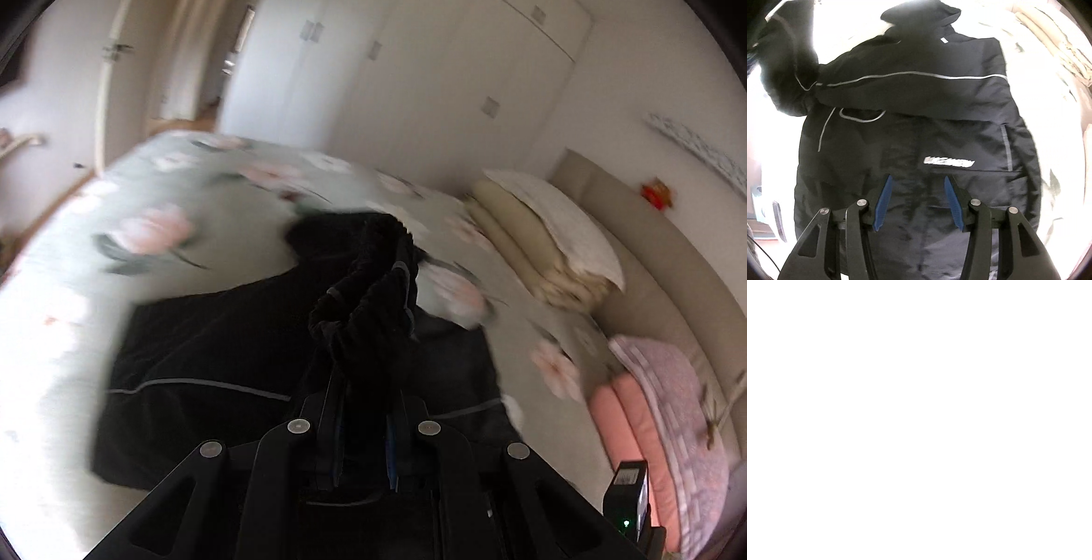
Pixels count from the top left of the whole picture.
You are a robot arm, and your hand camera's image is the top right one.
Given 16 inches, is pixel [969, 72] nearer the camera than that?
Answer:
yes
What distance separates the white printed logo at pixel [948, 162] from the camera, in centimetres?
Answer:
19.9 centimetres
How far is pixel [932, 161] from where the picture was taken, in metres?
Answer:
0.202 metres
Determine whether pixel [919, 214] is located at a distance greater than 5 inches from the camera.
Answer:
yes
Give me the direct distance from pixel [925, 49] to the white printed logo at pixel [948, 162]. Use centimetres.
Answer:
27.5 centimetres
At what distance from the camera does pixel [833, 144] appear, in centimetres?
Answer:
23.0 centimetres
